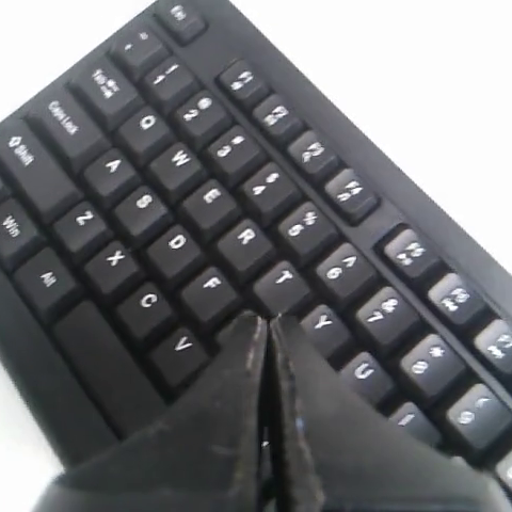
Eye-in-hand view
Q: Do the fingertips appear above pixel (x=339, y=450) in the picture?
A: Yes
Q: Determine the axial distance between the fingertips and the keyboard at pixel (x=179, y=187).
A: 2.9 in
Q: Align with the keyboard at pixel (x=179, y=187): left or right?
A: Left
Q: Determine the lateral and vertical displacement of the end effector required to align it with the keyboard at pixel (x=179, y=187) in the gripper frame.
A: Left by 1.1 in / up by 1.0 in
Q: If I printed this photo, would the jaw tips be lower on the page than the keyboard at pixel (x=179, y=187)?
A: Yes
